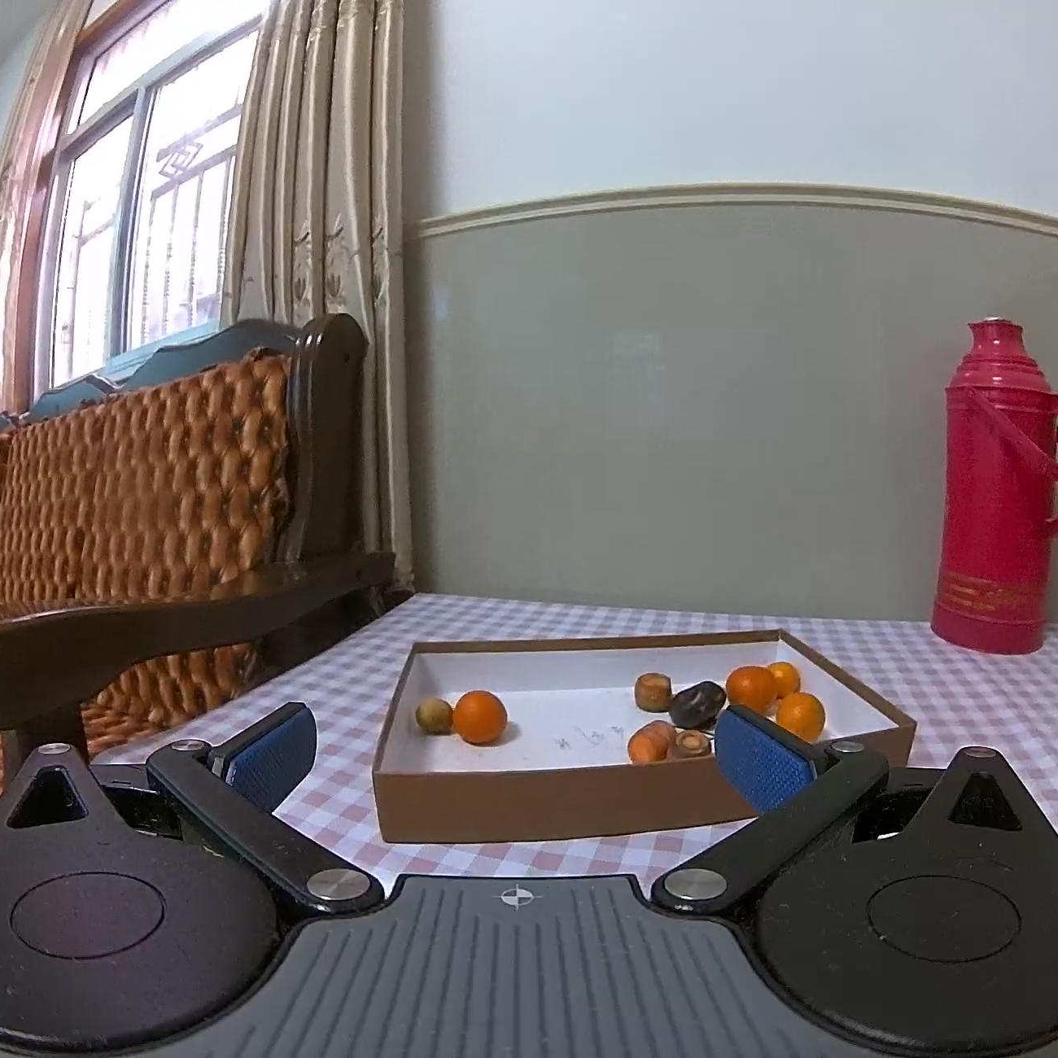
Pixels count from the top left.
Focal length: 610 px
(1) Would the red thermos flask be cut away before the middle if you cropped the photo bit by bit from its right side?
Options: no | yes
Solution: yes
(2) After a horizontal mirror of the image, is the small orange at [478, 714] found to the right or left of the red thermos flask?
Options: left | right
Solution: right
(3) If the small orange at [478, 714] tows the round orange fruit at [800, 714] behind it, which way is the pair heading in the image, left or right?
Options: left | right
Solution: left
